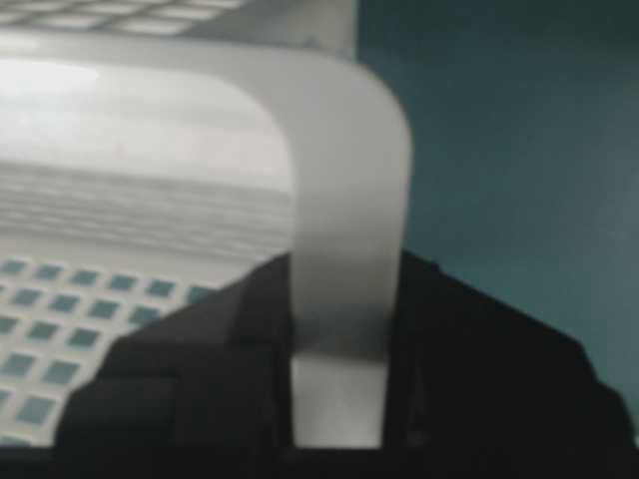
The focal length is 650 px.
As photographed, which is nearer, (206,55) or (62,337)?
(206,55)

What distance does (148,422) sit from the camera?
0.075m

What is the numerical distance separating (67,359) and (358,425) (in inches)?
5.08

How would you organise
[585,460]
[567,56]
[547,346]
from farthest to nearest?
[567,56] → [547,346] → [585,460]

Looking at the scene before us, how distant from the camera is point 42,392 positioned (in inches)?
8.24

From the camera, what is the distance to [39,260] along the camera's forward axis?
10.27 inches

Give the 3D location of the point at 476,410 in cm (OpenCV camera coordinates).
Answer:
(2.0, 2.0, 7.9)

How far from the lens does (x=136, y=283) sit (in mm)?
252

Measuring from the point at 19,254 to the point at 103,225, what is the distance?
37 millimetres

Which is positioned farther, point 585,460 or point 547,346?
point 547,346

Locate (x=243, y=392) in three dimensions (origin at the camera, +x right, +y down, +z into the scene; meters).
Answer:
(-0.009, 0.018, 0.080)

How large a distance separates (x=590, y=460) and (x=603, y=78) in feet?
0.517

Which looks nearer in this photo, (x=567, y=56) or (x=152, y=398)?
(x=152, y=398)

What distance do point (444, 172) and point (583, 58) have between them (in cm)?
5.5

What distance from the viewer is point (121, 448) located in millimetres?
71

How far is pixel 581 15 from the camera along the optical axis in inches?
7.43

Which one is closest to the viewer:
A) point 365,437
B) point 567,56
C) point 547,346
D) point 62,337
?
point 547,346

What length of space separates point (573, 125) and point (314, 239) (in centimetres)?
13.3

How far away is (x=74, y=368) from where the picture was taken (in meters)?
0.228

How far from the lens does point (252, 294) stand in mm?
111

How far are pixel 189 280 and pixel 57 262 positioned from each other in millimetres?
55

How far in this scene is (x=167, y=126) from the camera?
23.1 cm

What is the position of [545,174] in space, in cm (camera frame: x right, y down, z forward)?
(7.7, -2.5, 21.6)
